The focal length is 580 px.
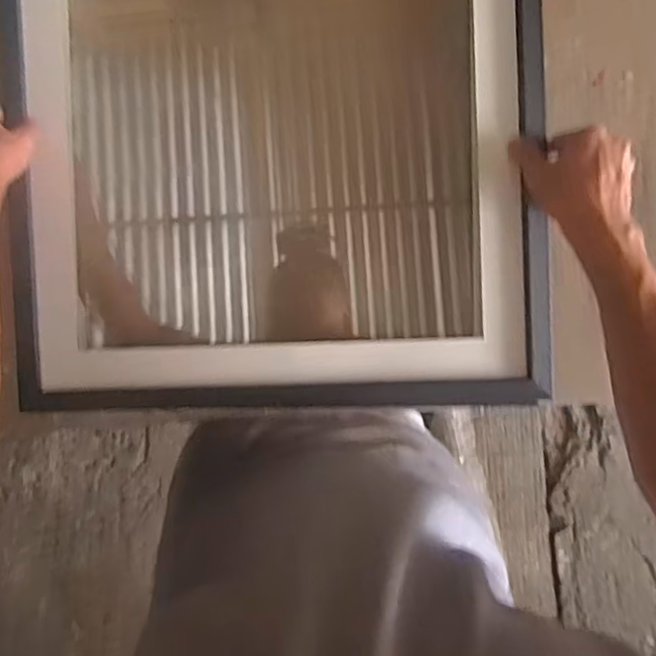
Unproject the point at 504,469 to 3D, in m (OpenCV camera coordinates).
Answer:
(0.401, 0.319, 1.495)

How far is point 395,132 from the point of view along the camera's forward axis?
78.8 cm

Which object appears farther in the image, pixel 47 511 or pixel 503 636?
pixel 47 511

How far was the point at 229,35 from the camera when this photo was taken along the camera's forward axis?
73.0 centimetres

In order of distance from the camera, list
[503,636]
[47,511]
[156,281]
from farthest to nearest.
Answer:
[47,511] > [156,281] > [503,636]

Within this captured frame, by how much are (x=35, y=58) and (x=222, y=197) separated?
29.6 centimetres

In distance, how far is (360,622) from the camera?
26.0 centimetres

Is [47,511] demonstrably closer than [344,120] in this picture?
No

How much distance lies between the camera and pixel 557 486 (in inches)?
59.87

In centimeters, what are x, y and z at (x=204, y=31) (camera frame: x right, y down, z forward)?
(-16.8, -40.1, 72.3)

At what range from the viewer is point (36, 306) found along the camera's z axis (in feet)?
1.80

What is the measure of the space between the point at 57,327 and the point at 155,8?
44.2 cm

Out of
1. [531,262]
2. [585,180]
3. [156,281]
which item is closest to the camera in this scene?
[585,180]

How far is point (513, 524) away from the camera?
1.51 m

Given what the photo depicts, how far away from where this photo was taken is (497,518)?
4.959 ft

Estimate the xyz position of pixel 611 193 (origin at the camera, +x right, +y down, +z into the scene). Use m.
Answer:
(0.215, -0.109, 0.475)

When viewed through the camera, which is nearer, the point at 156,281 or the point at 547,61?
the point at 547,61

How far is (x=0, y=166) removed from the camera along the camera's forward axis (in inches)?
16.80

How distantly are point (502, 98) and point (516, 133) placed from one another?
0.116ft

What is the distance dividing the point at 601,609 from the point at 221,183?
139.5 centimetres

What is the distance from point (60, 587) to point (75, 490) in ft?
0.85

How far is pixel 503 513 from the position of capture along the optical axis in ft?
4.95

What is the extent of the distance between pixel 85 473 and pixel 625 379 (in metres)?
1.29
